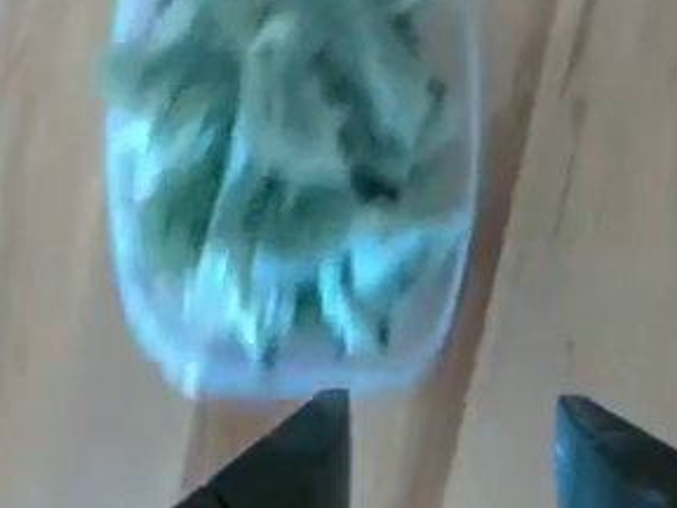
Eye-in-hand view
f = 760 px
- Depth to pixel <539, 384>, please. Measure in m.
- 0.250m, roughly.
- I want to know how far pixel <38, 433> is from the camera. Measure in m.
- The camera is 0.248m from pixel <38, 433>.
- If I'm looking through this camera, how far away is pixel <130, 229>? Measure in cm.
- 20.1cm from the camera.
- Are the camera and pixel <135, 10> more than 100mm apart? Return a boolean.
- True
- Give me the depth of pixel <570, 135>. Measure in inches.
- The depth is 10.0in.
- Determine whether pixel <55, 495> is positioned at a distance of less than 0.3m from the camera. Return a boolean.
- True
